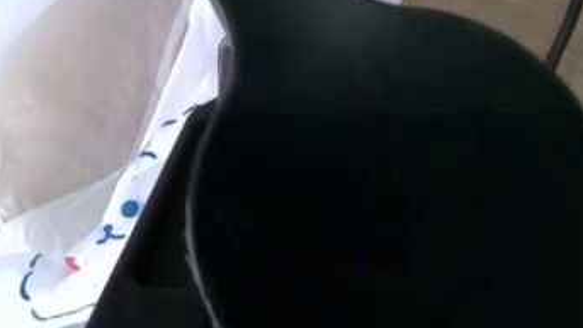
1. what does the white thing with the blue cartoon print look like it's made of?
it looks like thin plastic.
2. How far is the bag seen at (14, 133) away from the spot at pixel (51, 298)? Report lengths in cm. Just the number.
15.4
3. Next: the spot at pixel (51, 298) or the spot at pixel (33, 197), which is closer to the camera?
spot at pixel (51, 298)
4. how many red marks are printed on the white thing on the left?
there's one red mark on it.
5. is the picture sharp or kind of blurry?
it's kind of blurry, with soft edges all over.
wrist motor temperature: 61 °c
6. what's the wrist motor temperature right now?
61 °c
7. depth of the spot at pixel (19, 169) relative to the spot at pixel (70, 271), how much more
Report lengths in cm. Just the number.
11.3
